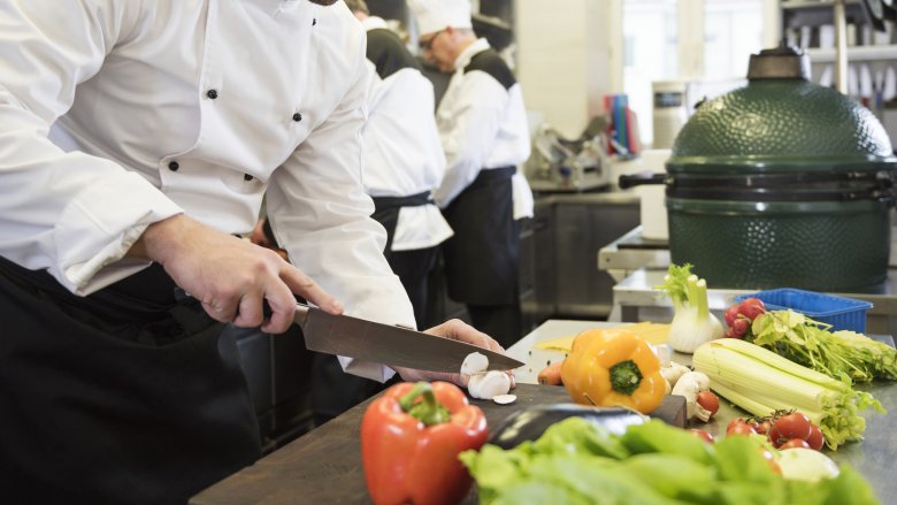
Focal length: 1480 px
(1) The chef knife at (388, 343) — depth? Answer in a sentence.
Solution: The estimated depth of the chef knife at (388, 343) from the camera is 136.3 cm.
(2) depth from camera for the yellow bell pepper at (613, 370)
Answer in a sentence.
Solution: Seen from the camera, the yellow bell pepper at (613, 370) lies at a depth of 133.8 cm.
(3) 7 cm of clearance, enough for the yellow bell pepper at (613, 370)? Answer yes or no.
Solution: No.
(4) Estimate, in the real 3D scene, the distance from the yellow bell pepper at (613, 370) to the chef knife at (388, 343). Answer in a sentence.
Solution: A string stretched from the yellow bell pepper at (613, 370) to the chef knife at (388, 343) would measure 20.8 cm.
